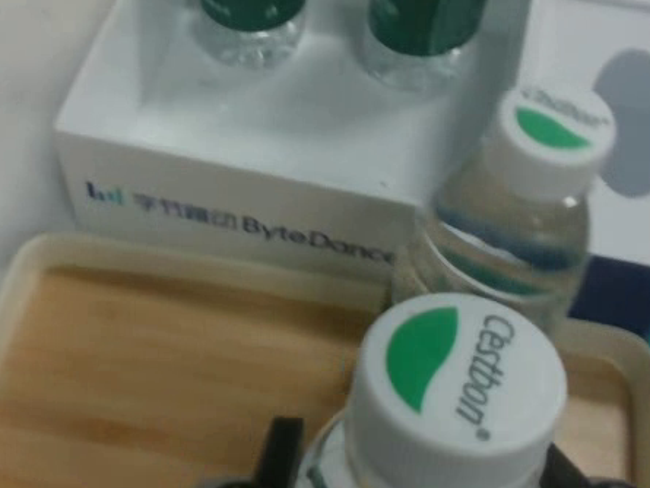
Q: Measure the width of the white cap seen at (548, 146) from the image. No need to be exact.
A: 31 millimeters
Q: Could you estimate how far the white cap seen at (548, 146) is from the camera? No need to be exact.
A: 239 millimeters
